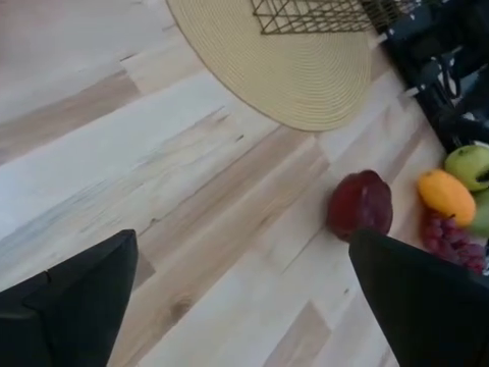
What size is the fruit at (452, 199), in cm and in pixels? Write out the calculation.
Real size ≈ 9.3 cm
Edges: (419, 178), (475, 213)
Size in the image = √((475 - 419)² + (213 - 178)²) = 66 px
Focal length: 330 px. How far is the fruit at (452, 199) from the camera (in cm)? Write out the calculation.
Distance = focal length · real size / size in the image = 330 · 9.3 / 66 = 46.5 cm
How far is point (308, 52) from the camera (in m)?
0.45
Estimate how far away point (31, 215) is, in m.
0.23
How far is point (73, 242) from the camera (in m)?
0.24
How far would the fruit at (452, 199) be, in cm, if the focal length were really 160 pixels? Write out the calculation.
Distance = focal length · real size / size in the image = 160 · 9.3 / 66 = 22.5 cm
